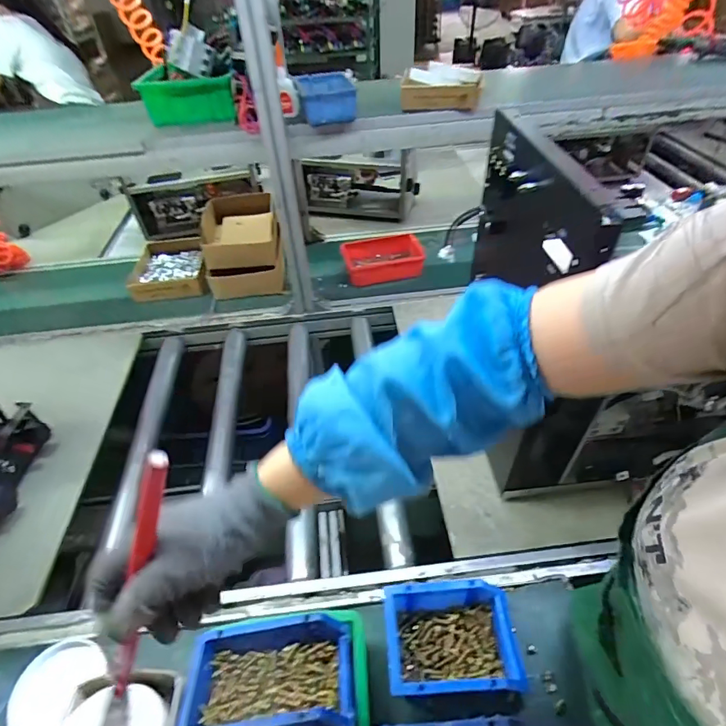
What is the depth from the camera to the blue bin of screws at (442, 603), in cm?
51.0
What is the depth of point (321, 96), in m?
0.77
